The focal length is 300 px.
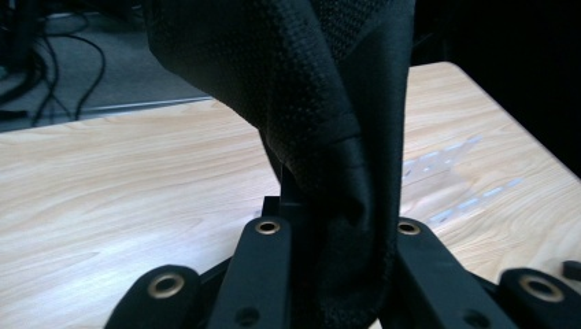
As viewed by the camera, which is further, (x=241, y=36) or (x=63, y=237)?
(x=63, y=237)

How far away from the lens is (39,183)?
0.310m

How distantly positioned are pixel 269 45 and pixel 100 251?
12.58 inches

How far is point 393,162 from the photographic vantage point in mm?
69

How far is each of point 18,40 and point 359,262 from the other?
1.690m

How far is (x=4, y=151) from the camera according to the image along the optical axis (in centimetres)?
31.2

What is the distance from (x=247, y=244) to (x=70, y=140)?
39.8 centimetres

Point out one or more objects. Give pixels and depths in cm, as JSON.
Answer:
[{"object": "knitted fabric", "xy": [329, 103], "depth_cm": 6.6}]

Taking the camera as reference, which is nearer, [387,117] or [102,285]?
[387,117]

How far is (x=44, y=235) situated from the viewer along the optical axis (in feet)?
0.918

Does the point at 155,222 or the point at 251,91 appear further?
the point at 155,222

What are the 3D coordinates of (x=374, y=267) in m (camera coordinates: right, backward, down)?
(0.020, -0.070, 0.024)

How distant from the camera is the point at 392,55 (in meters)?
0.067

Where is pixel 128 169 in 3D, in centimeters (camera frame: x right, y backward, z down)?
(-21.0, -38.3, 0.6)

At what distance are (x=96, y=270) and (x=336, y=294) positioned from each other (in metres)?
0.299

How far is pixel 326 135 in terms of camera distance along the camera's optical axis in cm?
6.7

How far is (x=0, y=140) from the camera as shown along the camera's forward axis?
318 mm

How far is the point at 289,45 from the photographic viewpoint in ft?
0.208
